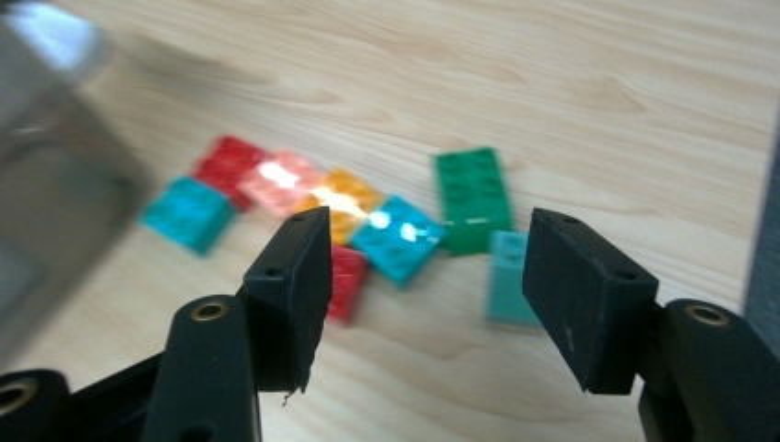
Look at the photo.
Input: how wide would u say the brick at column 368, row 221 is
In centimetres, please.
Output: 3.4cm
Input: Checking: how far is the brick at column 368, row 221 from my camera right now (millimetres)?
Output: 184mm
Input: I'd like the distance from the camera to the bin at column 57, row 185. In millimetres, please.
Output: 240mm
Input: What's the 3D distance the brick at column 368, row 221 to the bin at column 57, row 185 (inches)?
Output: 7.9in
